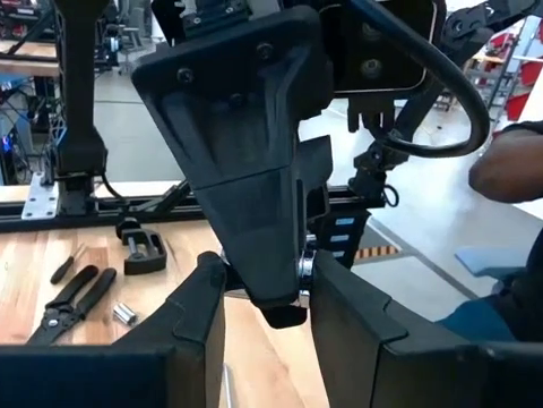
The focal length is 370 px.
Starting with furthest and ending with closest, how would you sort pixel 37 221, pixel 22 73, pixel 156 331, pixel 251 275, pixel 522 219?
1. pixel 522 219
2. pixel 22 73
3. pixel 37 221
4. pixel 251 275
5. pixel 156 331

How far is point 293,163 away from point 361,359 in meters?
0.06

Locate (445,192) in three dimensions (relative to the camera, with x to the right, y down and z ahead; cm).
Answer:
(142.0, -9.8, 313.9)

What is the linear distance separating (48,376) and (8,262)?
1.870 ft

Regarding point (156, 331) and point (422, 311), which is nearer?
point (156, 331)

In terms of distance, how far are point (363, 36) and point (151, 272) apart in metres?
0.45

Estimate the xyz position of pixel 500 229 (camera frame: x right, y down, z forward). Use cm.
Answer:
(156.1, 17.5, 263.3)

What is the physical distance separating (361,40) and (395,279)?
190.8 cm

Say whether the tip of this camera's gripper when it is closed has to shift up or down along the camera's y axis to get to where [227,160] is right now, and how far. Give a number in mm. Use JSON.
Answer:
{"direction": "up", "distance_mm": 33}

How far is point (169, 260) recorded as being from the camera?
54.8 cm

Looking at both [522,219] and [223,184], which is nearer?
[223,184]

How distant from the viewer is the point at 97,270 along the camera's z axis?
1.609 ft

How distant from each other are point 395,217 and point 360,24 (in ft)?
8.36

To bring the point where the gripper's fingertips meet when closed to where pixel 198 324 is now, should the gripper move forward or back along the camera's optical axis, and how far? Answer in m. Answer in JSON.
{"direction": "back", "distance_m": 0.047}

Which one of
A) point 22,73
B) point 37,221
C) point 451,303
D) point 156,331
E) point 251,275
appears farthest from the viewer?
point 451,303

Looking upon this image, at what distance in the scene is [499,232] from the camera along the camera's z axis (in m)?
2.59

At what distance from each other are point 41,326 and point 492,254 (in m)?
0.99

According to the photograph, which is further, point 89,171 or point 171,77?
point 89,171

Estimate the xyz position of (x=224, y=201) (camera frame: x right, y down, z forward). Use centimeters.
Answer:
(-1.3, -0.1, 10.2)

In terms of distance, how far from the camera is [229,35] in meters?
0.10

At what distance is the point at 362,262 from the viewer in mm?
1987

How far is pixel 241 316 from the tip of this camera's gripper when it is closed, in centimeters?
38.1

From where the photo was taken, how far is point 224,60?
104mm

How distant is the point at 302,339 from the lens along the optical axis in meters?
0.45

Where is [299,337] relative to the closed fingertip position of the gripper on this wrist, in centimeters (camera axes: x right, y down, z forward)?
(3.3, 14.4, 34.3)

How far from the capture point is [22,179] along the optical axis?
2210 millimetres

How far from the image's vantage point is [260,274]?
0.10 m
